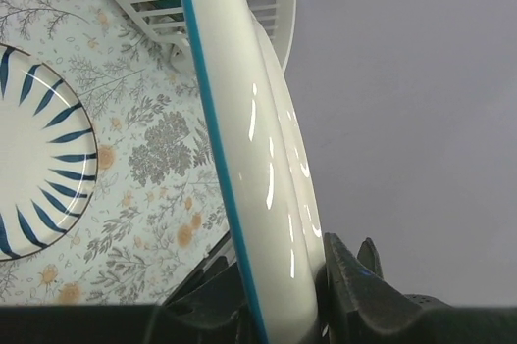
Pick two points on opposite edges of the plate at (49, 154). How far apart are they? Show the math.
Physical size ≈ 18.8 cm
Edge pixels: (48, 67), (48, 245)
Size in pixels = 245 − 67 = 178 px
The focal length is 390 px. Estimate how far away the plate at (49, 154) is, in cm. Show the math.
Distance from the camera = focal length × physical size ÷ size in pixels = 390 × 18.8 ÷ 178 = 41.2 cm
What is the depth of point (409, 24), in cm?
66.1
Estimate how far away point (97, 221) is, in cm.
47.7
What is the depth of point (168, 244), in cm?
60.2
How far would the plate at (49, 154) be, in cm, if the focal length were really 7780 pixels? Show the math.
Distance from the camera = focal length × physical size ÷ size in pixels = 7780 × 18.8 ÷ 178 = 821.7 cm
